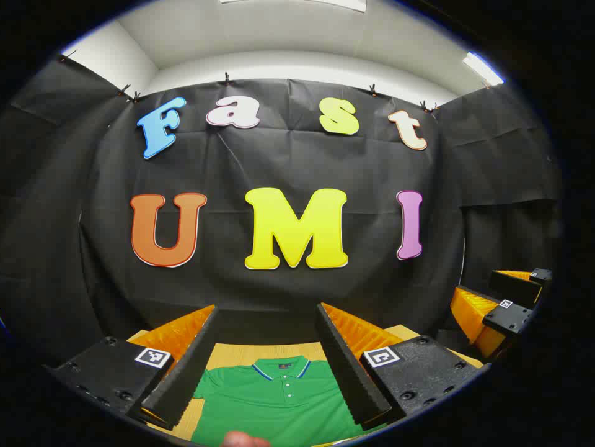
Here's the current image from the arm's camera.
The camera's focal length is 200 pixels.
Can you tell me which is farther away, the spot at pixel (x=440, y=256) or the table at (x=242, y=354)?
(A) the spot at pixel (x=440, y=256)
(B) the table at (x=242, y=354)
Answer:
A
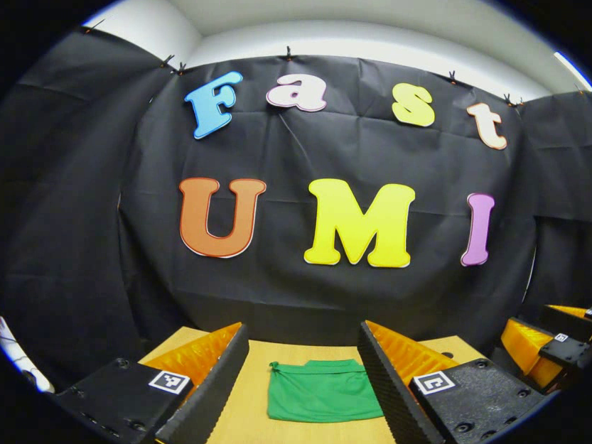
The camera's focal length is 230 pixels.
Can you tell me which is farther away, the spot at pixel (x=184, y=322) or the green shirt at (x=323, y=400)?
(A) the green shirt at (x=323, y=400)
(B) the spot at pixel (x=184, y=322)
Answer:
B
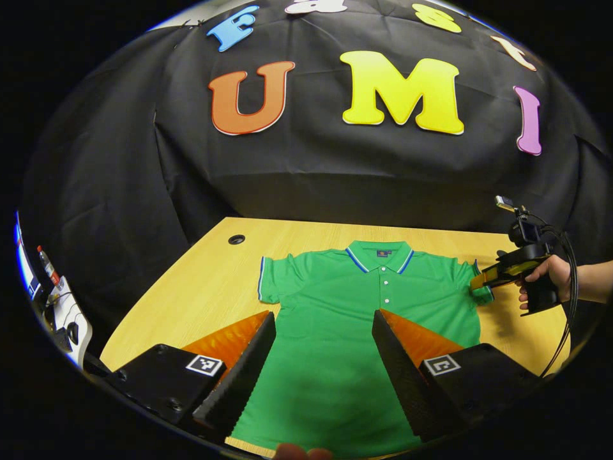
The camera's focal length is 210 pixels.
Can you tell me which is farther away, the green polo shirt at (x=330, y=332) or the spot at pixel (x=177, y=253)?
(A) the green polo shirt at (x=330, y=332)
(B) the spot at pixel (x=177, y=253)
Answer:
B
